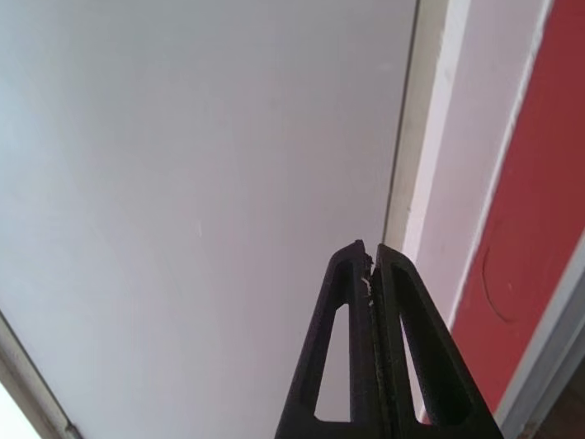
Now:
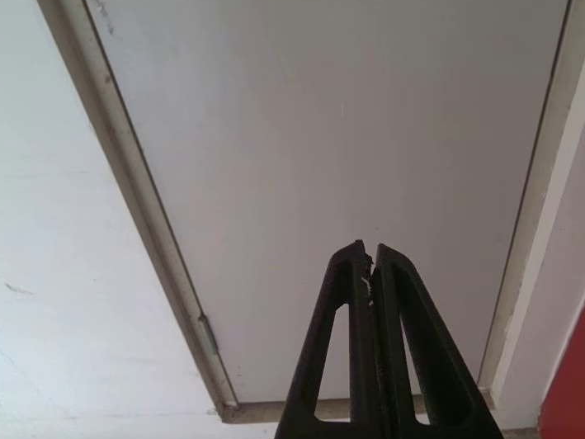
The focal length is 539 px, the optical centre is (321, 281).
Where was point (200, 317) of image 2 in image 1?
[68, 427]
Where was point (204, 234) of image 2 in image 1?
[63, 351]
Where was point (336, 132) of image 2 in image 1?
[195, 248]
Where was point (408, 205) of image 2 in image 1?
[273, 301]
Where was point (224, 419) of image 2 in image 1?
out of view
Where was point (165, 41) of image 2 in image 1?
[0, 183]
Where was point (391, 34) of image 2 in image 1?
[241, 163]
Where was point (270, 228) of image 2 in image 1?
[136, 337]
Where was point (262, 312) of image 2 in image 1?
[136, 411]
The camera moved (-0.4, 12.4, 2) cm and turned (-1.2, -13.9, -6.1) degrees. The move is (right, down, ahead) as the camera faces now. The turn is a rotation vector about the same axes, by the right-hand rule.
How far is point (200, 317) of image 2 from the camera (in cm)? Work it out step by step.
Same point in image 1: (68, 427)
Lens distortion: small
Without the rotation = (68, 427) rotated by (1.2, 13.9, 6.1) degrees = (203, 385)
Parallax in y = 385 − 317 = 68 px
Pixels from centre = 385 − 281 = 104 px
Depth = (focal length × move down − pixels from centre × move ahead) / parallax = (539 × 12.4 − 104 × 2) / 68 = (6683.6 − 208) / 68 = 6475.6 / 68 = 95.2 cm
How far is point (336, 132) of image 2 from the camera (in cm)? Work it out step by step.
Same point in image 1: (195, 248)
Lens distortion: small
Without the rotation = (195, 248) rotated by (1.2, 13.9, 6.1) degrees = (332, 232)
Parallax in y = 232 − 132 = 100 px
Pixels from centre = 232 − 281 = -49 px
Depth = (focal length × move down − pixels from centre × move ahead) / parallax = (539 × 12.4 − (-49) × 2) / 100 = (6683.6 − (-98)) / 100 = 6781.6 / 100 = 67.8 cm
